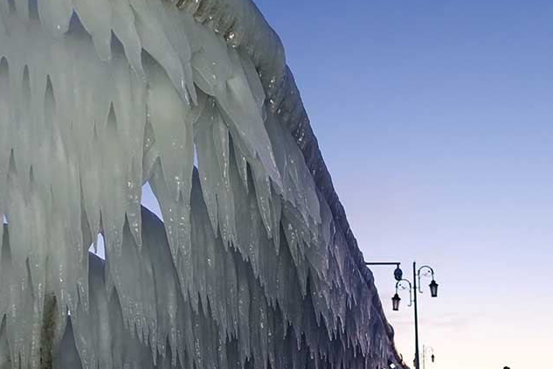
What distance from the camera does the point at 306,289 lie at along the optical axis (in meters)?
4.23

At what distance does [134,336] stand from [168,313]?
304 millimetres

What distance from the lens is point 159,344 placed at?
3879 mm

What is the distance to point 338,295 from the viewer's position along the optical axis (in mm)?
4602

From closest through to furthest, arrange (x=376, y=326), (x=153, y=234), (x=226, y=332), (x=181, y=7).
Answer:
(x=181, y=7), (x=153, y=234), (x=226, y=332), (x=376, y=326)

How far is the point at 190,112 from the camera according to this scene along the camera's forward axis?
106 inches

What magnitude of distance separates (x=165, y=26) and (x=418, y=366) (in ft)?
69.6

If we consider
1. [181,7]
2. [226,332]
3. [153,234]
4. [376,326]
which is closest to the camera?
[181,7]

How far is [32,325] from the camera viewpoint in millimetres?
2947

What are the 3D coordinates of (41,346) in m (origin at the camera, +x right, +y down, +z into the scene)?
(-1.02, 0.70, 3.00)

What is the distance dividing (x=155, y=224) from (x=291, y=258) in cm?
82

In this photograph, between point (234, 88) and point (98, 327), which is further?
point (98, 327)

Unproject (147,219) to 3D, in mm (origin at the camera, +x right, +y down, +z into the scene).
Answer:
(-695, 185, 3763)

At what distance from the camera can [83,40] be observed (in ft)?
8.39

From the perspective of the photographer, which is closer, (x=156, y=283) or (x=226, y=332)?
(x=156, y=283)

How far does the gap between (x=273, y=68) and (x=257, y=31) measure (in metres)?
0.18

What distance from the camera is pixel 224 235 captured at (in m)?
3.10

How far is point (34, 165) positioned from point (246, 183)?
88 cm

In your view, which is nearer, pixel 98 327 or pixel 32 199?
pixel 32 199

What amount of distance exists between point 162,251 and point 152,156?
99cm

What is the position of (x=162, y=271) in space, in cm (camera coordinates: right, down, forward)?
(-60, 46, 367)

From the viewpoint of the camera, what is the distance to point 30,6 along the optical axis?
8.26ft

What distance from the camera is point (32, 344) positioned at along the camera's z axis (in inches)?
117
